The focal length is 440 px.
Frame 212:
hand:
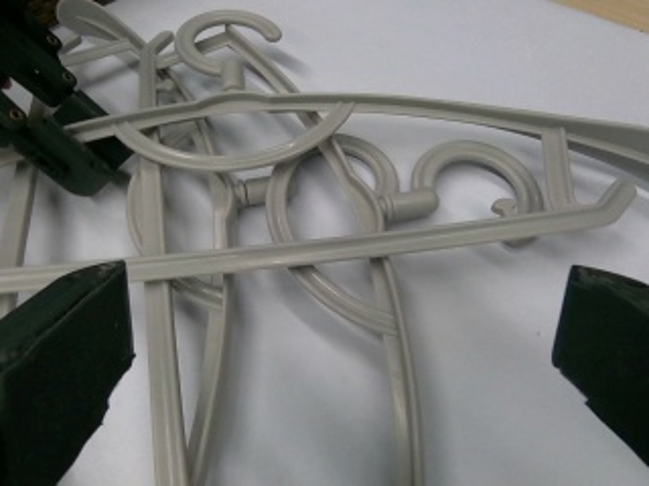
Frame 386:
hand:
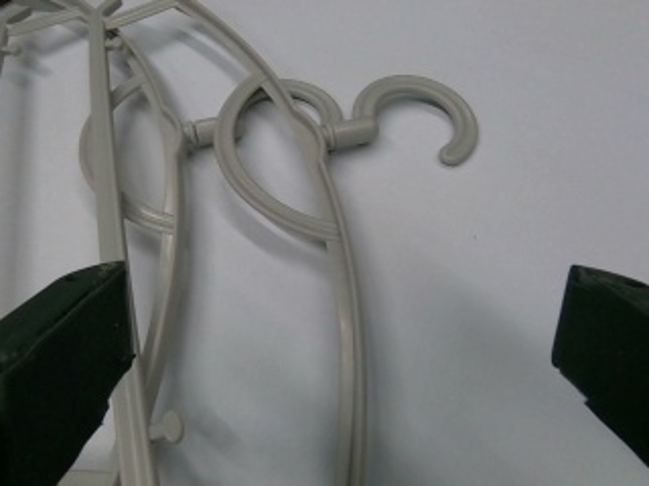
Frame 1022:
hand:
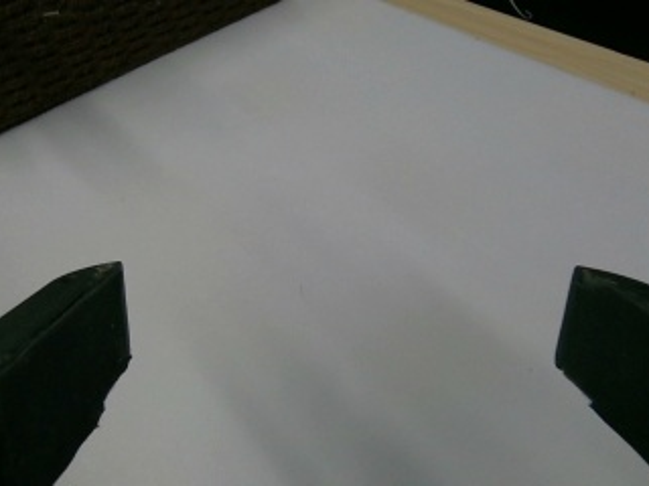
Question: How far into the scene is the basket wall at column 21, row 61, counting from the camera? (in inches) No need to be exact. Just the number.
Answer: 12

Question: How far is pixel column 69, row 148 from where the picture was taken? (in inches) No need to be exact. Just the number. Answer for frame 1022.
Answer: 13

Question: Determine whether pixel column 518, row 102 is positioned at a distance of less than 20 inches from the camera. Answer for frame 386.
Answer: yep

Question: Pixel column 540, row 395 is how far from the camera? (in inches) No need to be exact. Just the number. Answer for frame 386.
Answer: 6

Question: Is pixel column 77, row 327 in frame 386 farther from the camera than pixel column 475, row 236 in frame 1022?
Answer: nope

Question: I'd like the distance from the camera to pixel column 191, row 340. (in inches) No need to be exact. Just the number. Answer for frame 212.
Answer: 7

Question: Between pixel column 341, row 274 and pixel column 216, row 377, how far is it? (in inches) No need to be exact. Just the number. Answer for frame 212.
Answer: 3

